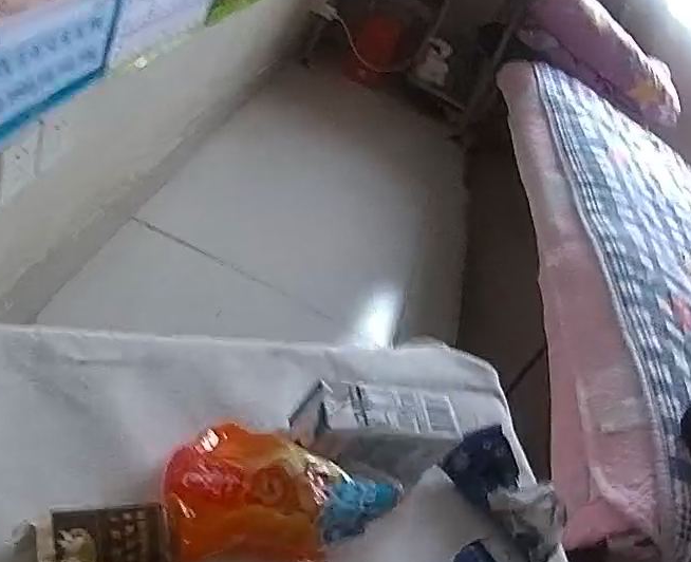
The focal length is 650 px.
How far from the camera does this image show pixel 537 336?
97.8 centimetres

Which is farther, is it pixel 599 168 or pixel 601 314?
pixel 599 168

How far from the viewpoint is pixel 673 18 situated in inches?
87.48

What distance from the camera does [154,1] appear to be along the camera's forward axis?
2.857 ft

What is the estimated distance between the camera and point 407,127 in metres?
2.25

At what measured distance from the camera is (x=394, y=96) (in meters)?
2.44

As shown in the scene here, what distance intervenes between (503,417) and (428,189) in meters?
1.44

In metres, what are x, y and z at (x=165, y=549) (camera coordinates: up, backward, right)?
(-0.144, -0.317, -0.093)

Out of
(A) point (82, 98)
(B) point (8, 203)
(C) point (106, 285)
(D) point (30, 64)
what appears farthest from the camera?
(C) point (106, 285)

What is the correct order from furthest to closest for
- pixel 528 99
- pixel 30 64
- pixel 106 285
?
pixel 528 99, pixel 106 285, pixel 30 64

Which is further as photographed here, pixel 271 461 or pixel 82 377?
pixel 82 377

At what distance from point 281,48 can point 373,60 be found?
45.2 centimetres

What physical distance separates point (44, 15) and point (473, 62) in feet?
6.51

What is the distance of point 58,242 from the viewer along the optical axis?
964mm

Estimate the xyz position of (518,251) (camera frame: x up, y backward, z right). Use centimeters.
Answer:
(6.5, -130.1, 35.6)

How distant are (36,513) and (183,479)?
0.09 metres

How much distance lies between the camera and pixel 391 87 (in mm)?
2404

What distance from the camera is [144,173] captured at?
4.028ft

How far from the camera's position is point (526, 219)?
137.0cm

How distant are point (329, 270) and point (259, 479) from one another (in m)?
1.06

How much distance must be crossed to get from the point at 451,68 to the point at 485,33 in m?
0.19

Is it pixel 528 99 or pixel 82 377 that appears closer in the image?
pixel 82 377

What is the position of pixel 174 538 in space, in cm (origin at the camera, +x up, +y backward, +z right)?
(-14.1, -32.7, -9.0)
